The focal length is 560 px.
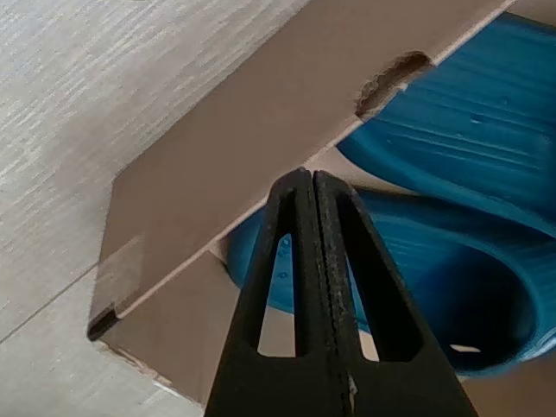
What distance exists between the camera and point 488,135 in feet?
1.08

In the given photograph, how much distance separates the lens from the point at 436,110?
12.60 inches

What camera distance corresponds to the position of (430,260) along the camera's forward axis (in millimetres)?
373

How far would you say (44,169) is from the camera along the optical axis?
0.34 meters

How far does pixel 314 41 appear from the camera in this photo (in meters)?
0.27

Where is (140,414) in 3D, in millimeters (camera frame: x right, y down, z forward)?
(-114, 170, 456)

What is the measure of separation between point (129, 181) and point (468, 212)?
0.21 m

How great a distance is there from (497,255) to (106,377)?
0.30 meters

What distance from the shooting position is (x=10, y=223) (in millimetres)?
350

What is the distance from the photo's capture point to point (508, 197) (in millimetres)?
338

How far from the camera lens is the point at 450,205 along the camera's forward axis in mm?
352

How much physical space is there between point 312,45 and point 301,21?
3.5 centimetres

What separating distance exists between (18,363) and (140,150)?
199 millimetres

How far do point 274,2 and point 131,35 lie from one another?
3.13 inches

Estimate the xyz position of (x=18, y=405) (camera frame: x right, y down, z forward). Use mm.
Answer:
(-203, 154, 430)

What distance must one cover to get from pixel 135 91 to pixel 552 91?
0.775 feet

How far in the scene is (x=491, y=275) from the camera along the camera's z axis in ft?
1.23

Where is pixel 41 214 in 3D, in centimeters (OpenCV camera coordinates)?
(-15.0, 0.4, 35.0)
